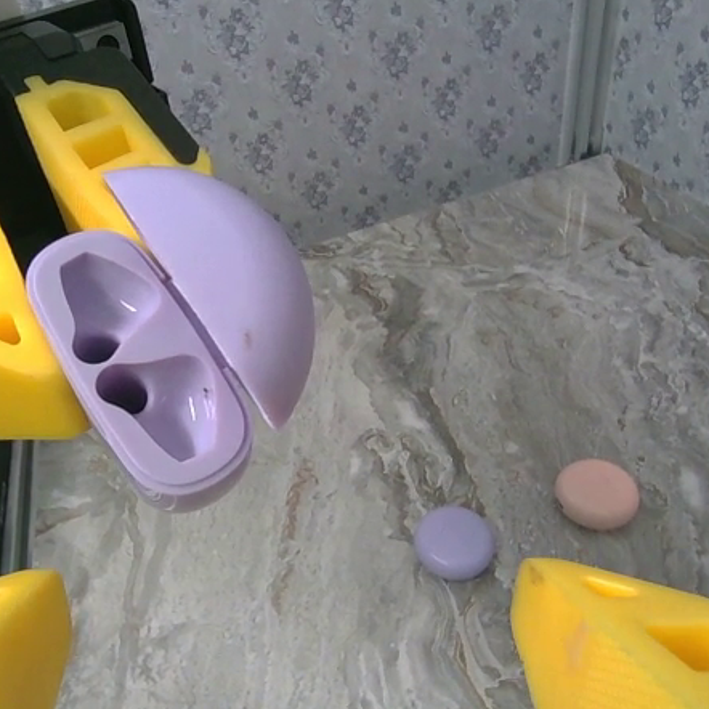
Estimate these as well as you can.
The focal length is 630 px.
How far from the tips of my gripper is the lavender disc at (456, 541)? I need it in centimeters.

~32.7 cm

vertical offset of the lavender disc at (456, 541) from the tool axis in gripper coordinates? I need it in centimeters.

down 20.4 cm

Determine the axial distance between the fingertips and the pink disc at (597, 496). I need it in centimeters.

~24.9 cm

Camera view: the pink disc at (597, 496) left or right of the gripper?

right

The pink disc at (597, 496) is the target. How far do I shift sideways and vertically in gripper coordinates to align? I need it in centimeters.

right 19.8 cm and down 18.2 cm

